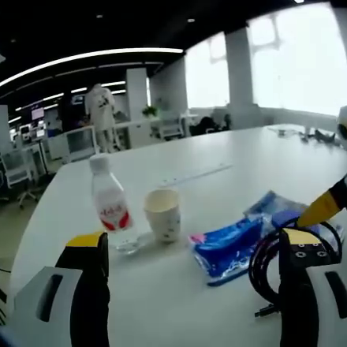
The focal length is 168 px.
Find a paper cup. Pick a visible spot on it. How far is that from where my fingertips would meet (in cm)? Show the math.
Where the fingertips would meet: pixel (185, 228), depth ≈ 12.4 cm
Paper cup: pixel (162, 215), depth ≈ 25.0 cm
Forward = object depth − fingertip depth = 25.0 − 12.4 = 12.6 cm
Right of the fingertips ≈ -3.8 cm
Down from the fingertips ≈ 3.1 cm
Total distance = √(forward² + right² + down²) = √(12.6² + (-3.8)² + 3.1²) = 13.5 cm
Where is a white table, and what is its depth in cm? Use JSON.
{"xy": [236, 165], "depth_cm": 61.5}
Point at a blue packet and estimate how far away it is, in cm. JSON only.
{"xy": [228, 248], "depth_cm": 23.2}
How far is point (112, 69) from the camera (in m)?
4.43
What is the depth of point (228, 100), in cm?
319.9
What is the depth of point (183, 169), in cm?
63.0
